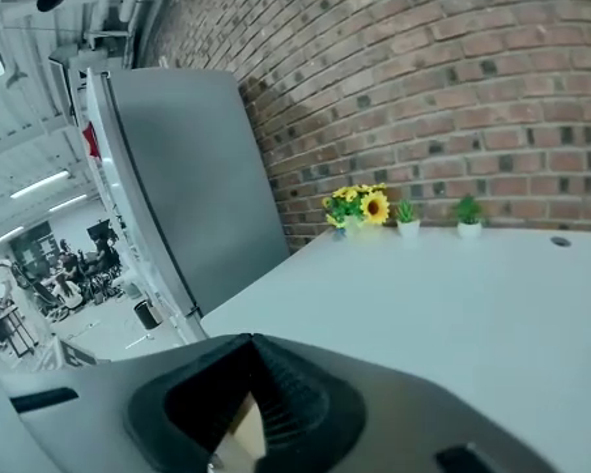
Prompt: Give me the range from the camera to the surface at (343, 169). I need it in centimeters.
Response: Roughly 67.7 centimeters

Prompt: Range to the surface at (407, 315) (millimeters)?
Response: Roughly 314 millimeters

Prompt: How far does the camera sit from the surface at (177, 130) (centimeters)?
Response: Roughly 50.6 centimeters

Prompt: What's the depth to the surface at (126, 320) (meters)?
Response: Roughly 1.733 meters

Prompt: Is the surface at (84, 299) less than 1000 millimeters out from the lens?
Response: No

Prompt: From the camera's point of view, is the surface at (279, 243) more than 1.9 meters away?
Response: No

